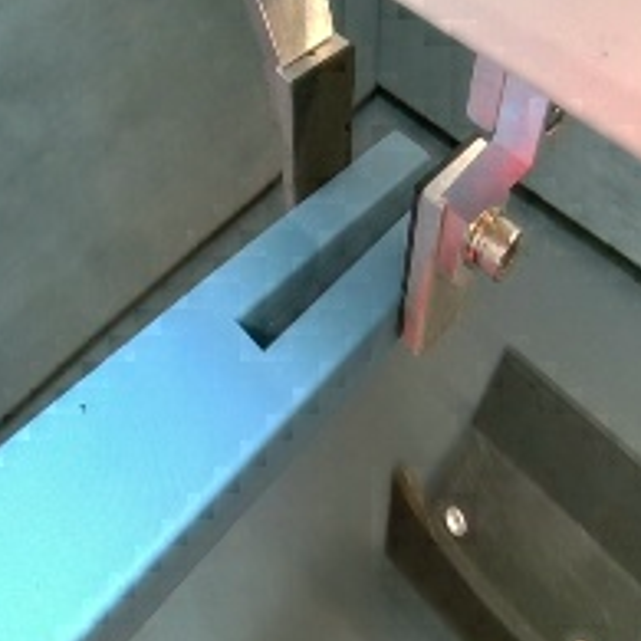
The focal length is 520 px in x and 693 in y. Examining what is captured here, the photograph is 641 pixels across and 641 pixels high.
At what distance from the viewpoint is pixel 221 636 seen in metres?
0.257

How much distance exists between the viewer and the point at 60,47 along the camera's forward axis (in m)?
0.333

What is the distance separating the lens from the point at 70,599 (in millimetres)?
92

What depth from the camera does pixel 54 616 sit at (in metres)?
0.090

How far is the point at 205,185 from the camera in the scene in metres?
0.379

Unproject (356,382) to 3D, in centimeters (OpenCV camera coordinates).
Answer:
(1.0, 1.3, 13.6)

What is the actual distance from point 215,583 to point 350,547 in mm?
74

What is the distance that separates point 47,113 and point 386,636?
30.7 cm

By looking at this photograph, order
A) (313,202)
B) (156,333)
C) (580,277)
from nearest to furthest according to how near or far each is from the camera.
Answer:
(156,333), (313,202), (580,277)

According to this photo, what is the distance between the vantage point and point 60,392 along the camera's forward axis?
1.110ft

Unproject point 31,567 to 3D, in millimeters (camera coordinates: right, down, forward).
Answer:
(-54, 34, 94)

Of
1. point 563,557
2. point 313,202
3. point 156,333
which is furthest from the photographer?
point 563,557

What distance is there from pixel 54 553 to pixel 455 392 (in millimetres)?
257

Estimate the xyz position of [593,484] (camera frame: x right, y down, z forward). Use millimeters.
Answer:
(143, 64, 260)

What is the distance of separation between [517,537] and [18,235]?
0.321 meters

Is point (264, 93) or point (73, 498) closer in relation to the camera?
point (73, 498)

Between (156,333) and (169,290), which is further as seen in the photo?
(169,290)

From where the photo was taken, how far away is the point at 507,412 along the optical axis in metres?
0.284

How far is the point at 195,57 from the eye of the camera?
1.224 feet

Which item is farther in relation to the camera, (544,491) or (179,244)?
(179,244)

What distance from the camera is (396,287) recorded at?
0.454 feet

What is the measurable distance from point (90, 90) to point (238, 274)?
26.1 cm

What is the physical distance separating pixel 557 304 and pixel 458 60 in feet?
0.551
